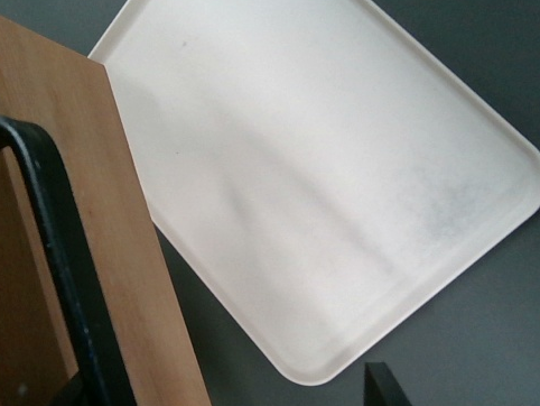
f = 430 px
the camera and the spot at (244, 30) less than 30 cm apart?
Nope
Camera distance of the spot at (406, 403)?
About 11.0 cm
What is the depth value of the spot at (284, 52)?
About 37.7 cm
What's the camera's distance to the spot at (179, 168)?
About 41.1 cm
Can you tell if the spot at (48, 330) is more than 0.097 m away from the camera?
Yep
